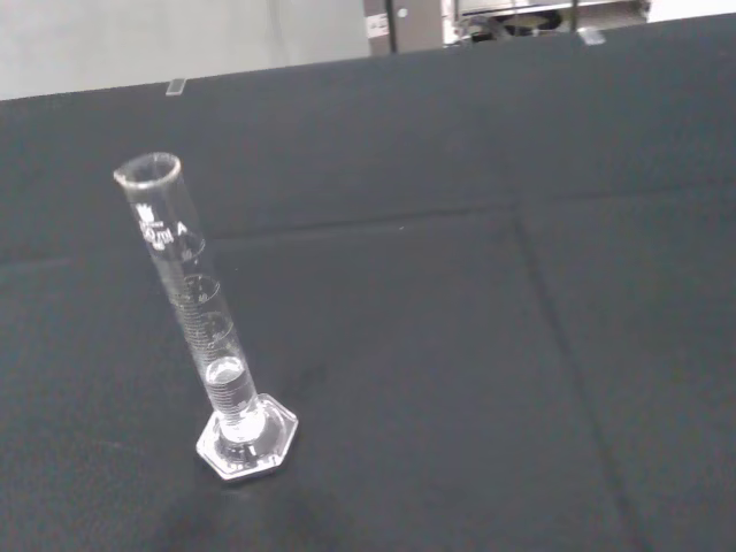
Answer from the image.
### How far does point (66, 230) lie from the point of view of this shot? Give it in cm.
approx. 63.8 centimeters

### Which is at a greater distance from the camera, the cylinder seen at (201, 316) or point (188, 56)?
point (188, 56)

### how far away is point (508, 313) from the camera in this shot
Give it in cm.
approx. 50.0 centimeters

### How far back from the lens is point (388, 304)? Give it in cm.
approx. 52.0 centimeters

